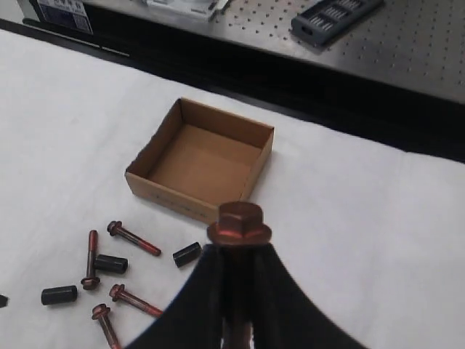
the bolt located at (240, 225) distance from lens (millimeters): 101
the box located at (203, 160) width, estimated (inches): 6.3
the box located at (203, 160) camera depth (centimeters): 52.9
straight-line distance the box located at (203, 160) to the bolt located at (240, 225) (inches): 17.0
